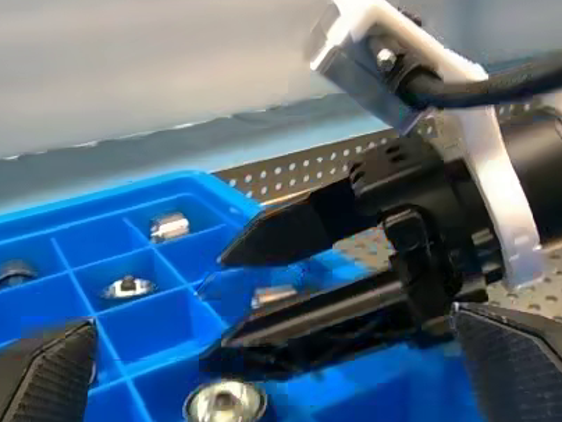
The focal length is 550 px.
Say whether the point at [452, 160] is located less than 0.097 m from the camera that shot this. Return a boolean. false
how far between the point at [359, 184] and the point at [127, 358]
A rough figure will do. around 0.16 m
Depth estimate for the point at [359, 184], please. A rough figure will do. around 0.19 m
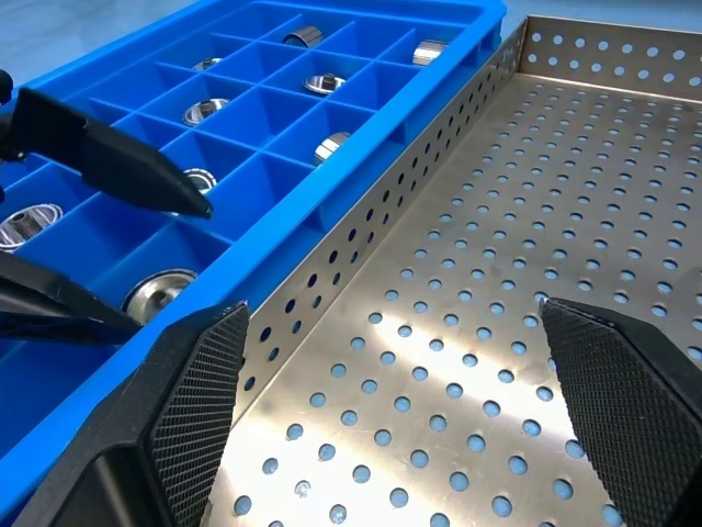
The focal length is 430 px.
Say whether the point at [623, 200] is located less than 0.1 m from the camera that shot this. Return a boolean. false
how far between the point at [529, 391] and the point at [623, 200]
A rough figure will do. around 0.14 m
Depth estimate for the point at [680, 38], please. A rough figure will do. around 0.29 m
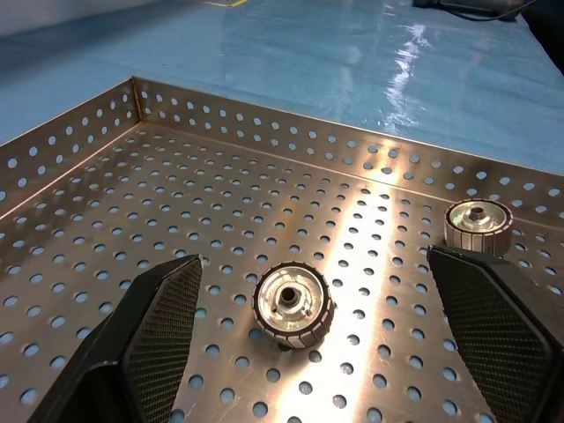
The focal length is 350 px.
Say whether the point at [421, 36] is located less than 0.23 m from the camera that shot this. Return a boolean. false
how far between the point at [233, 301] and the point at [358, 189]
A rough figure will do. around 0.13 m
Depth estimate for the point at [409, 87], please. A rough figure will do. around 0.39 m
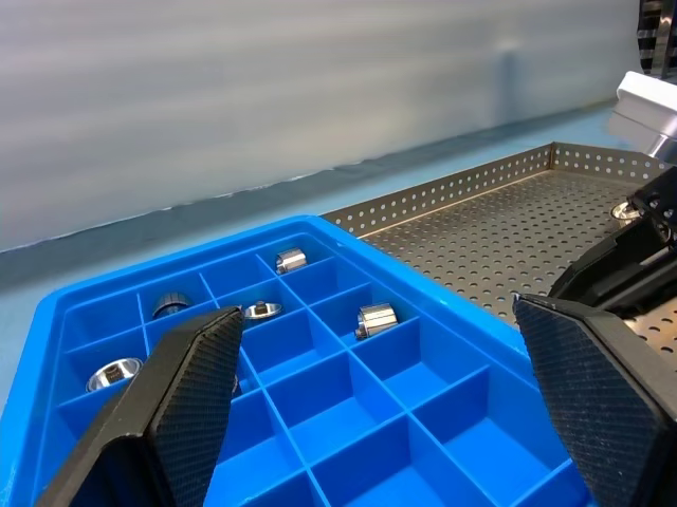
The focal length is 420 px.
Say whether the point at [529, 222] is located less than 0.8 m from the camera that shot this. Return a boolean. true
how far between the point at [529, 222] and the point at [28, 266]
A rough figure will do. around 0.60 m
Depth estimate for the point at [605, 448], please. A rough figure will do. around 0.07 m
